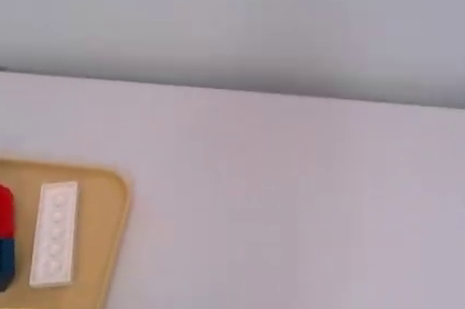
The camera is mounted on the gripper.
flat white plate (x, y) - (54,235)
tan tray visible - Yes.
